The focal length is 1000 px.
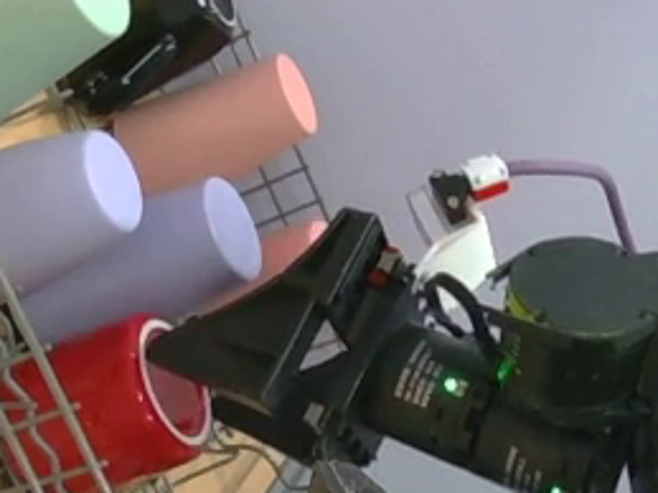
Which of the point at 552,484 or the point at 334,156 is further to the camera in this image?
the point at 334,156

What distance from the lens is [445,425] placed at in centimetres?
44.8

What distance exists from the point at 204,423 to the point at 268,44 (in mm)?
414

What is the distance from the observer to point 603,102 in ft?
2.580

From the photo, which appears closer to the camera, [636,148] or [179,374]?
[179,374]

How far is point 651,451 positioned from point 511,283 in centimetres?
9.5

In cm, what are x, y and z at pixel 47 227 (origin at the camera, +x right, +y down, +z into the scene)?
(-13.4, -0.9, 46.3)

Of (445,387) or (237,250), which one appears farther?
(237,250)

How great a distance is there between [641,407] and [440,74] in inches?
17.19

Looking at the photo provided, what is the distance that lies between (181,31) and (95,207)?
0.773 feet

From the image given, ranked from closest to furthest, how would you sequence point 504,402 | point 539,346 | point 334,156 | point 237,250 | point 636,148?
point 539,346 → point 504,402 → point 237,250 → point 636,148 → point 334,156

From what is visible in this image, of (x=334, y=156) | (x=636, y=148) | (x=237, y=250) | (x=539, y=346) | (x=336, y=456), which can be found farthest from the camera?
(x=334, y=156)

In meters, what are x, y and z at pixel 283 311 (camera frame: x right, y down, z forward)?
(-0.021, 0.030, 0.449)

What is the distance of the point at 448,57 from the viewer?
804 mm

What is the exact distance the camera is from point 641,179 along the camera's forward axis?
792mm

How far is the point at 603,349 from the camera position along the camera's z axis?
388 millimetres

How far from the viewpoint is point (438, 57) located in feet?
2.644

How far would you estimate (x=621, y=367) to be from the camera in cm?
39.9

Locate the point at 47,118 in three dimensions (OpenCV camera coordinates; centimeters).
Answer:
(-19.0, -8.6, 66.4)

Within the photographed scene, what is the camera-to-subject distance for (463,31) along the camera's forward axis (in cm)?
79.8

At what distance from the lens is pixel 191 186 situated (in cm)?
53.3

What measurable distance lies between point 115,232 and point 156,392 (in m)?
0.082

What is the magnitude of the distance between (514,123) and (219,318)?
0.410 meters
